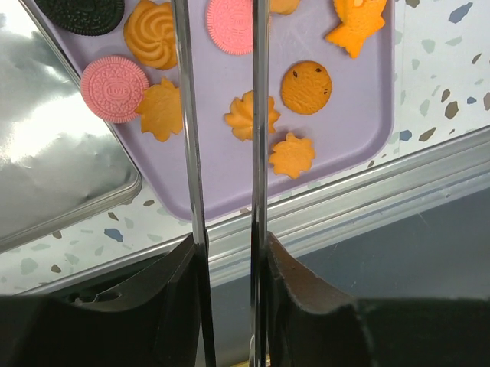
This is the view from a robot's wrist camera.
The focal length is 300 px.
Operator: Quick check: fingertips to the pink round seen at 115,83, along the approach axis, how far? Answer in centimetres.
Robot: 10.3 centimetres.
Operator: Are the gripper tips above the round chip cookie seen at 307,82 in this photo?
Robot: No.
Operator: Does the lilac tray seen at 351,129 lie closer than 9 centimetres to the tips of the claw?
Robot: No.
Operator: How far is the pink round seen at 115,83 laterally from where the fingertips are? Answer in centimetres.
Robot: Left: 8.1 centimetres.
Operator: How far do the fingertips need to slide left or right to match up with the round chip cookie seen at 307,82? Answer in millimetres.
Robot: Right: 54 millimetres.
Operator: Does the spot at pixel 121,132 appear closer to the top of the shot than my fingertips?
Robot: Yes.
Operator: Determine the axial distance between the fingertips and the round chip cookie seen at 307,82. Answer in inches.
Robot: 5.3 inches.
